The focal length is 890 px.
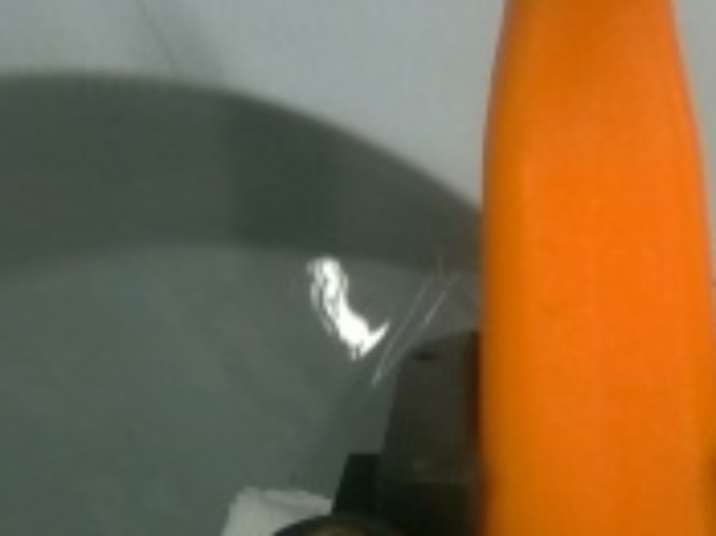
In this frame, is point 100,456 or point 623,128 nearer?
point 623,128

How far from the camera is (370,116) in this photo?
0.747 ft

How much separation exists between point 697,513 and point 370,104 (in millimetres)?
170

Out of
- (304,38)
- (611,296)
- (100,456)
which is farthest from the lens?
(304,38)

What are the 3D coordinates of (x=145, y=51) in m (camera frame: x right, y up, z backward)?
(-0.053, 0.055, -0.247)

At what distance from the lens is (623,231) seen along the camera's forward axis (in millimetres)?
87

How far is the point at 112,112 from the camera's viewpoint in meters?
0.236

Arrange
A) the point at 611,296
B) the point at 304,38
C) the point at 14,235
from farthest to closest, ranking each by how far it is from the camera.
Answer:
the point at 304,38 → the point at 14,235 → the point at 611,296

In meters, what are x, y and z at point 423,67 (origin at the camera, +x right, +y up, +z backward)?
(0.018, 0.051, -0.235)

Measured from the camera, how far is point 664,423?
3.06 inches

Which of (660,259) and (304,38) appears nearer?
(660,259)

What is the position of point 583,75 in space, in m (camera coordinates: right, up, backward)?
(0.024, 0.021, -0.095)

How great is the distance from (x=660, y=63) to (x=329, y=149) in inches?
5.27

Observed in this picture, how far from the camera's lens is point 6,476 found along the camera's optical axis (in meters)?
0.184

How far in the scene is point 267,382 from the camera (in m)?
0.190

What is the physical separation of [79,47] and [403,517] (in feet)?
0.673

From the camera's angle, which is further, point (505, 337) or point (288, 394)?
point (288, 394)

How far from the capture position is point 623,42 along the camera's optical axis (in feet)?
0.314

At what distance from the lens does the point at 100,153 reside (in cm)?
22.8

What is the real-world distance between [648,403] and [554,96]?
3.5 cm

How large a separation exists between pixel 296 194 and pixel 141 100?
51 millimetres

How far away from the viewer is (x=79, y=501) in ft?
0.589

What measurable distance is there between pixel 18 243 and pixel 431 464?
16.2 cm
